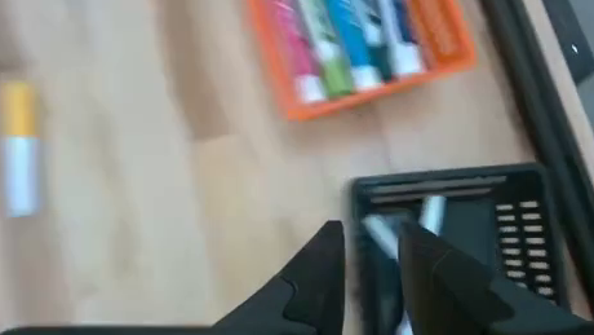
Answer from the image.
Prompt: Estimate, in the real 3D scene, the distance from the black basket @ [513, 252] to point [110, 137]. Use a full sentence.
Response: The black basket @ [513, 252] and point [110, 137] sit about 0.270 m from each other.

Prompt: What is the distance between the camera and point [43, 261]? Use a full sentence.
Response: Relative to the camera, point [43, 261] sits at a depth of 0.279 m.

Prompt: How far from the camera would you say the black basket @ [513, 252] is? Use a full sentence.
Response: The camera is separated from the black basket @ [513, 252] by 0.248 m.

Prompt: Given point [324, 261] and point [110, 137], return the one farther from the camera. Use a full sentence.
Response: Of point [324, 261] and point [110, 137], the one with the larger depth is point [110, 137].

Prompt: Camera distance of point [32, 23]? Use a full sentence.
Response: The camera is separated from point [32, 23] by 0.304 m.

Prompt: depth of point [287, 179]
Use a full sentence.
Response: The distance between the lens and point [287, 179] is 0.278 m.

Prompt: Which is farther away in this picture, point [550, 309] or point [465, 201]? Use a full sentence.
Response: Checking point [550, 309] against point [465, 201], the farther from the camera turns out to be point [465, 201].

